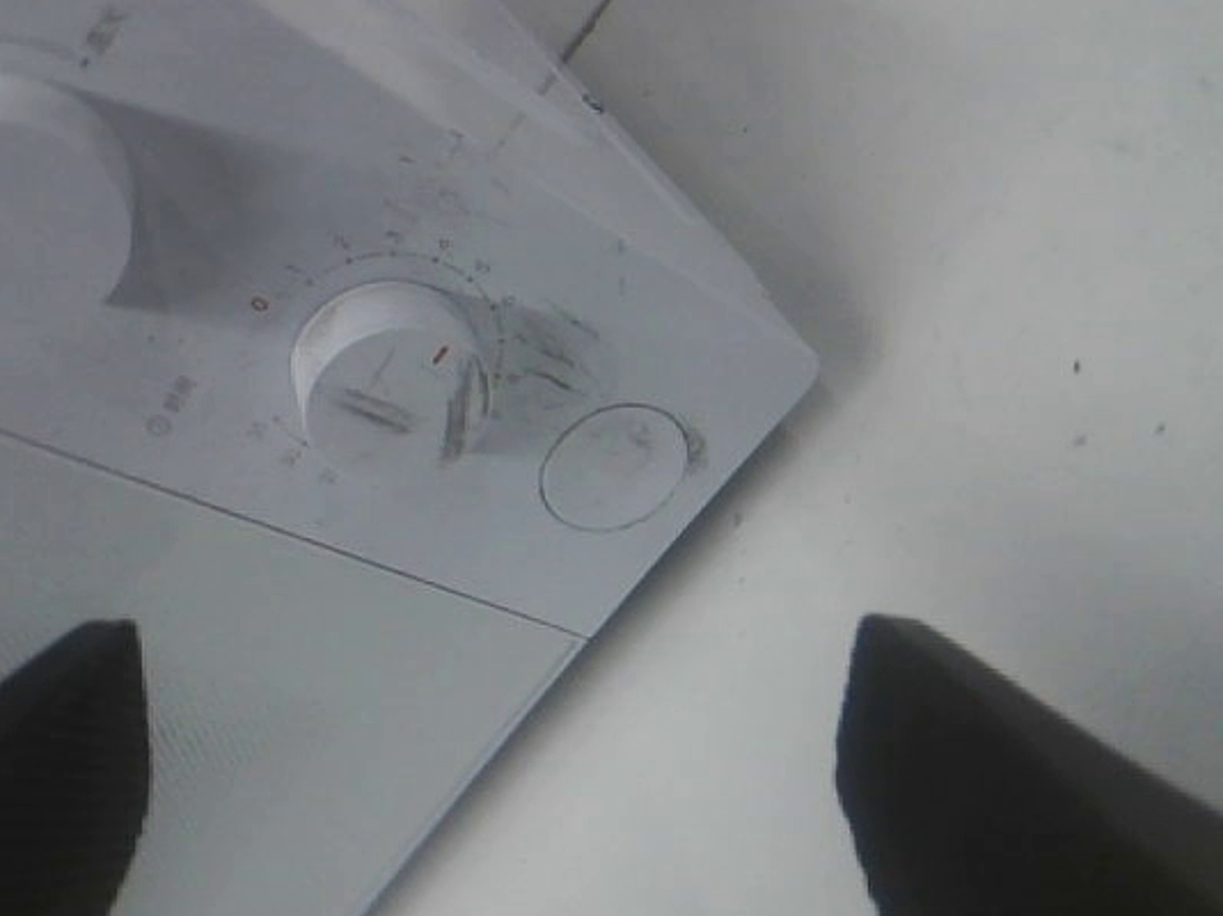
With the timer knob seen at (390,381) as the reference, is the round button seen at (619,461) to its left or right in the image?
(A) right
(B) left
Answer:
(A)
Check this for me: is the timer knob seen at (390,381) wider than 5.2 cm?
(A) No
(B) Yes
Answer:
(A)
